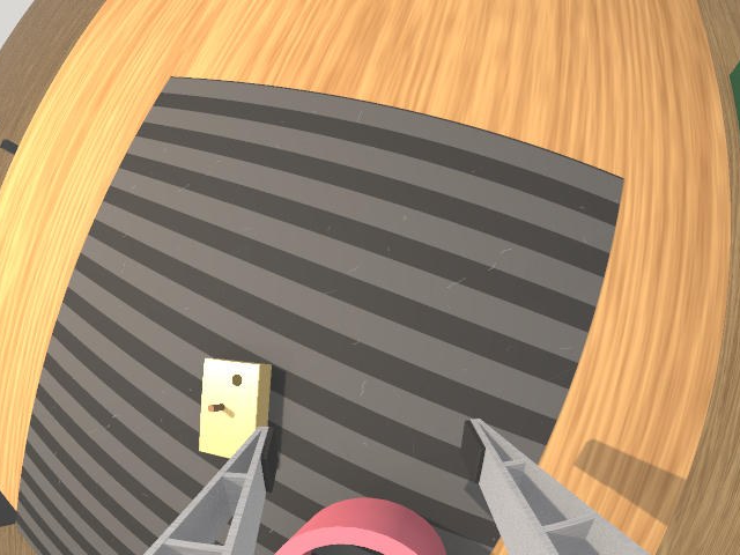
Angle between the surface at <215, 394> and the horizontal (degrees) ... 0
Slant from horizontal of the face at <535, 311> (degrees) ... 0
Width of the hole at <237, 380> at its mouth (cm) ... 0.8
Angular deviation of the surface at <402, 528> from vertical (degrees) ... 0
